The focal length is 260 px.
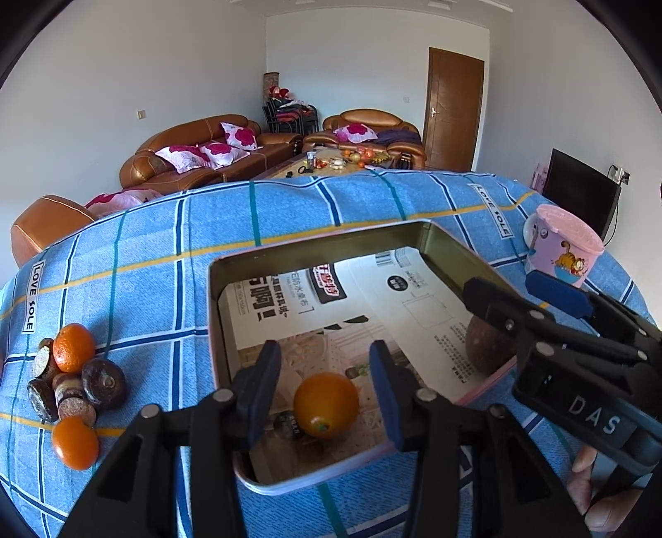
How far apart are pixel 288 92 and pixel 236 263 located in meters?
4.216

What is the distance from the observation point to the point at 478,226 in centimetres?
27.3

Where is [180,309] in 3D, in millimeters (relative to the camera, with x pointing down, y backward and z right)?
(22, -188, -120)

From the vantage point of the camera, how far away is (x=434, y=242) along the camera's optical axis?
0.742ft

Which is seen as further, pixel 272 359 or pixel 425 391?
pixel 272 359

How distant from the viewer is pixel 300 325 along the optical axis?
0.183 meters

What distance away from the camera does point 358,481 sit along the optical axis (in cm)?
10.3

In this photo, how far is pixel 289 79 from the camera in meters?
3.112

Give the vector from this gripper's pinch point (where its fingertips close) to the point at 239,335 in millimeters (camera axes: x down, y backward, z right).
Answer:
(3, -43, -60)

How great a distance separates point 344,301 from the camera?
20.3cm

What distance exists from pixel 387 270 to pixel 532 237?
23.6 cm

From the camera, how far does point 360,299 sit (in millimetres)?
204

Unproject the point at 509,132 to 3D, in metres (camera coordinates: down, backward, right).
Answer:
(-1.936, -2.147, 2.387)

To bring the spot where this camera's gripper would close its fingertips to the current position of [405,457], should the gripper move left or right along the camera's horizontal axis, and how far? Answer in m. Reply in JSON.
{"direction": "right", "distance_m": 0.046}

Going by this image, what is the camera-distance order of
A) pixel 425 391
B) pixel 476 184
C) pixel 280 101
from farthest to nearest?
pixel 280 101 > pixel 476 184 > pixel 425 391

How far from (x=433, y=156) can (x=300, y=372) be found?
14.174 feet

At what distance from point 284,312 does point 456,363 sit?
13.4 centimetres

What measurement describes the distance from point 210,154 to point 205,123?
0.711 meters

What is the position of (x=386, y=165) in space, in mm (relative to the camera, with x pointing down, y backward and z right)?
(-920, -1796, 492)

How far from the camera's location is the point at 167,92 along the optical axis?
5.568 ft

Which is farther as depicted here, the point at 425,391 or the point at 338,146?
the point at 338,146

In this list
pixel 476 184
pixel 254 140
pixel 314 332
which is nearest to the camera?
pixel 314 332

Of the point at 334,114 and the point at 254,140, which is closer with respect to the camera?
the point at 254,140

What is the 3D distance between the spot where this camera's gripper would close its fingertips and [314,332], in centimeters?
4.9

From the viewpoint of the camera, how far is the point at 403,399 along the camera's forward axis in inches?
2.92

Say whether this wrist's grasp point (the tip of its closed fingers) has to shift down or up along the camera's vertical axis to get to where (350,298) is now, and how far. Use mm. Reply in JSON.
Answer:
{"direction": "up", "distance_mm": 22}

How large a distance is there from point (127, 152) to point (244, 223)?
8.162 feet
